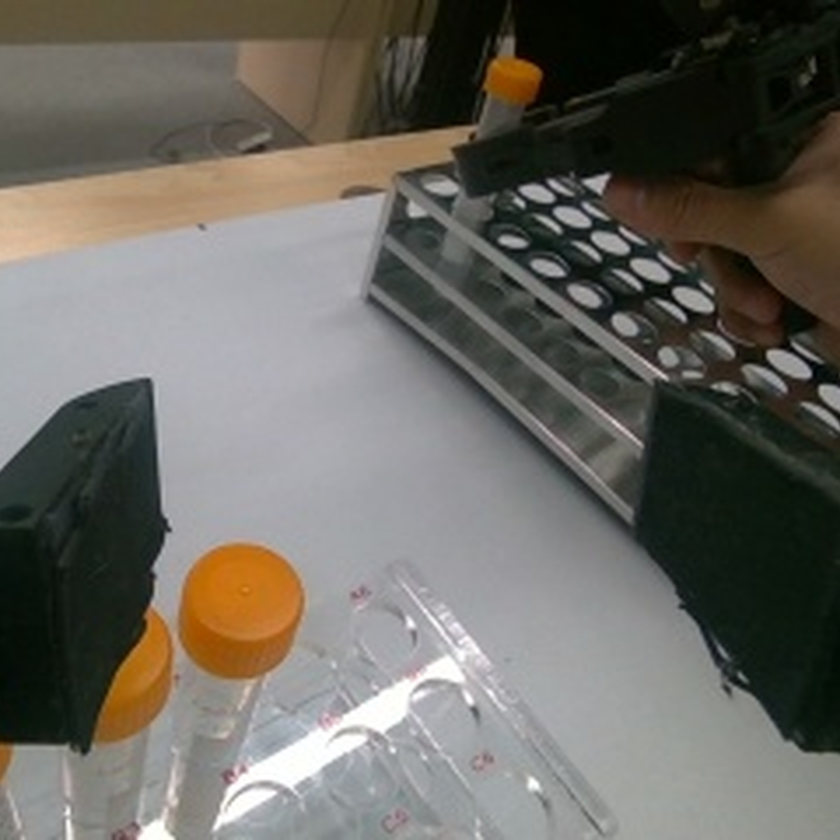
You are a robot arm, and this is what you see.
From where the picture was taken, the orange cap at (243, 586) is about 13.1 cm away.
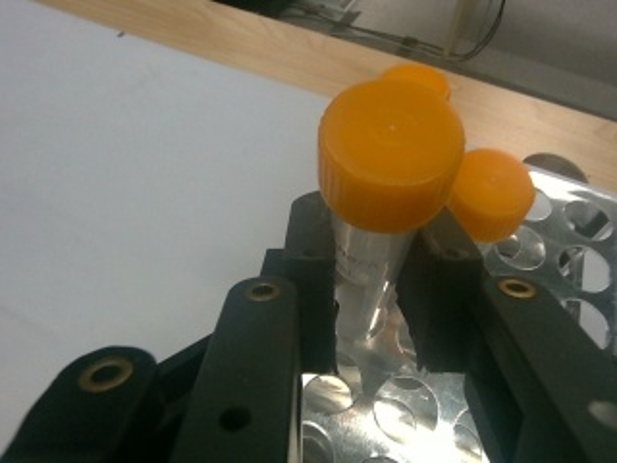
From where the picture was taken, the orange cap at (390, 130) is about 5.3 cm away.
